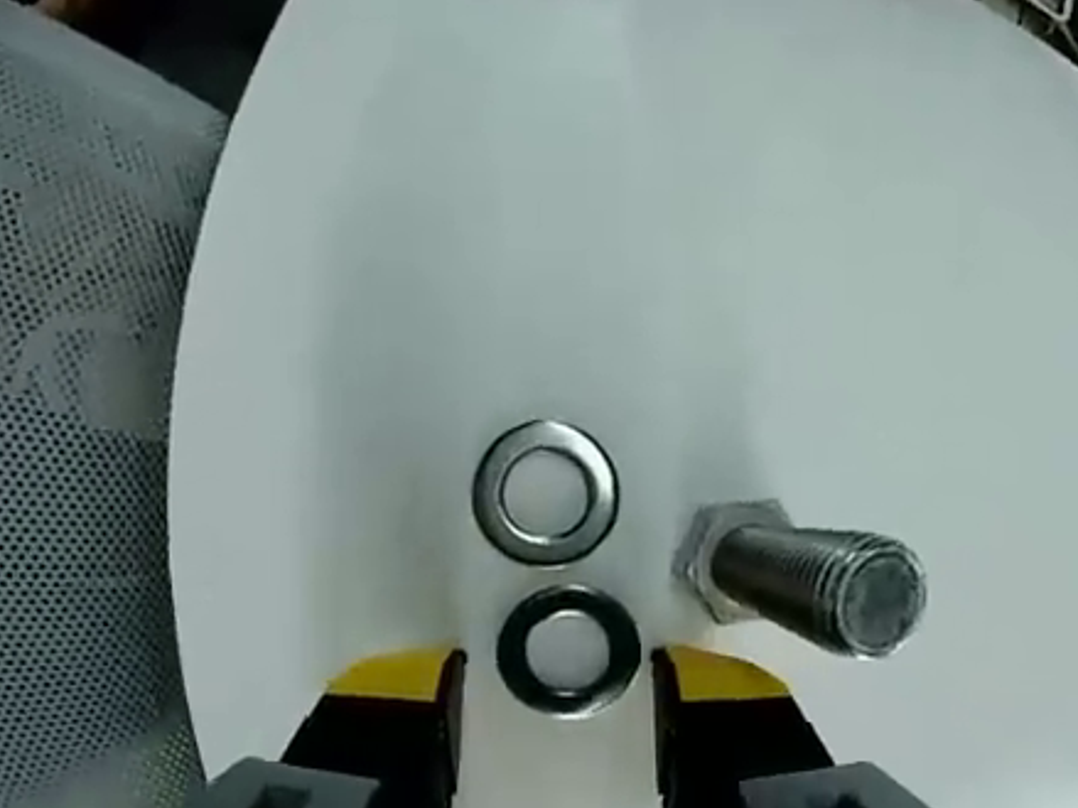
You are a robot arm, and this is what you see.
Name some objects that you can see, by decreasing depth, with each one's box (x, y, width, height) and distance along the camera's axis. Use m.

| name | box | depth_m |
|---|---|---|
| small metal ring | [471, 420, 148, 147] | 0.130 |
| small metal ring | [496, 585, 147, 132] | 0.121 |

